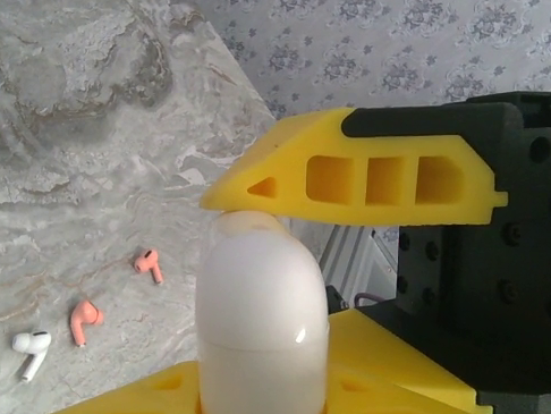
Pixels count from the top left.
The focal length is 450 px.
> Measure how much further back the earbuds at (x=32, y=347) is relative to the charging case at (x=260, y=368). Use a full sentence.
The additional distance from the camera to the earbuds at (x=32, y=347), beyond the charging case at (x=260, y=368), is 8.3 inches.
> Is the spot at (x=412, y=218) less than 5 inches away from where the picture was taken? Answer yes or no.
Yes
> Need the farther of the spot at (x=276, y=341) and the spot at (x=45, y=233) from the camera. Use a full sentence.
Between the spot at (x=276, y=341) and the spot at (x=45, y=233), the object deeper in the scene is the spot at (x=45, y=233).
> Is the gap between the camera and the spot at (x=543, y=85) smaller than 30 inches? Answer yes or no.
Yes
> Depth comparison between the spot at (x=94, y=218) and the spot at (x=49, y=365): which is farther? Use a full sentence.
Looking at the spot at (x=94, y=218) and the spot at (x=49, y=365), the one further back is the spot at (x=94, y=218).
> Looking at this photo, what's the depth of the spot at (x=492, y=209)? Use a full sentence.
Seen from the camera, the spot at (x=492, y=209) lies at a depth of 4.0 inches.
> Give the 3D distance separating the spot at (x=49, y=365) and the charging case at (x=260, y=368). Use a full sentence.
The Euclidean distance from the spot at (x=49, y=365) to the charging case at (x=260, y=368) measures 11.1 inches.
